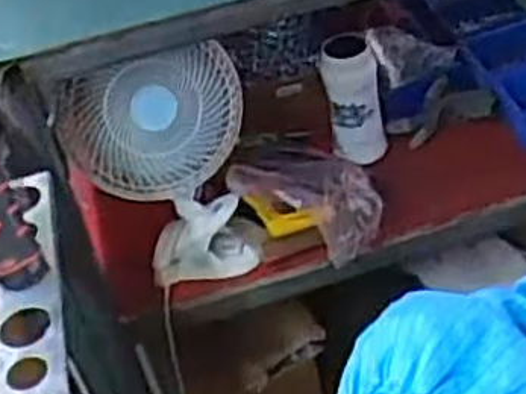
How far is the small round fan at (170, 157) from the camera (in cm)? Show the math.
Edges: (143, 56), (200, 281)
Physical size ≈ 28.3 cm
Size in pixels = sqrt((200 - 143)^2 + (281 - 56)^2) = 232 px
Focal length ≈ 960 px
Distance from the camera = focal length * physical size / size in pixels = 960 * 28.3 / 232 = 117.1 cm
